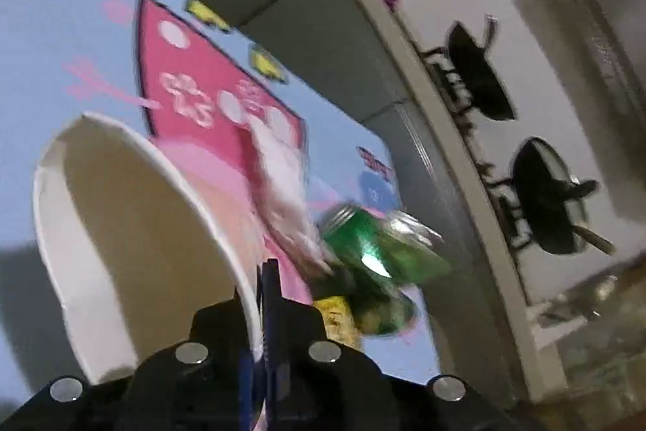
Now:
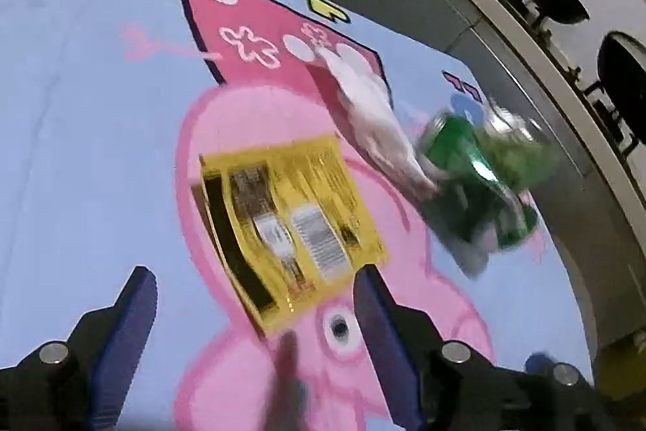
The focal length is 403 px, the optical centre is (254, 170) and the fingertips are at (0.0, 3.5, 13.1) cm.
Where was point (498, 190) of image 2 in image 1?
[384, 286]
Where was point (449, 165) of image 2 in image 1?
[344, 254]
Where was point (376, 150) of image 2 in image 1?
[279, 226]
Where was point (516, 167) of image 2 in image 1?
[407, 264]
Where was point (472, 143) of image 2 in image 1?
[371, 238]
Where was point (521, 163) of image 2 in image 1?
[412, 261]
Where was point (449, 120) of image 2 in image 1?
[355, 213]
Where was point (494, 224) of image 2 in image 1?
[374, 313]
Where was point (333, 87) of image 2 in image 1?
[254, 156]
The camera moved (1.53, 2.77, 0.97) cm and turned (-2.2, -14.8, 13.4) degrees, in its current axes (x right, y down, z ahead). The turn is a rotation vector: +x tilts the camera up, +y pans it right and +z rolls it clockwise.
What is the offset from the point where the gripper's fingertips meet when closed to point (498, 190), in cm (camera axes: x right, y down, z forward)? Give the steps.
In image 1: (384, 286)
Lens distortion: too large to triangulate
Depth ≈ 21.4 cm
Right of the camera ≈ 14.9 cm
Down from the camera ≈ 1.2 cm
Offset = (right, down, depth) − fingertips = (14.9, 1.2, 21.4) − (0.0, 3.5, 13.1) = (14.9, -2.3, 8.3) cm
If I closed now, would that point be between the fingertips? no
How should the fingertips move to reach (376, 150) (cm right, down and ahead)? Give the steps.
In image 1: (279, 226)
Lens distortion: small
Corrected for the turn = (279, 226) rotated by (2.2, 14.8, -13.4) degrees = (398, 193)
Parallax in y = 193 − 150 = 43 px
Pixels from centre = 193 − 170 = 23 px
Depth = (focal length × move down − pixels from centre × move ahead) ÷ parallax = (403 × 2.77 − 23 × 0.97) ÷ 43 = (1116.31 − 22.31) ÷ 43 = 1094 ÷ 43 = 25.4 cm
Right of the camera ≈ 7.9 cm
Down from the camera ≈ -1.3 cm
Offset = (right, down, depth) − fingertips = (7.9, -1.3, 25.4) − (0.0, 3.5, 13.1) = (7.9, -4.8, 12.3) cm
If I closed now, would that point be between the fingertips? no
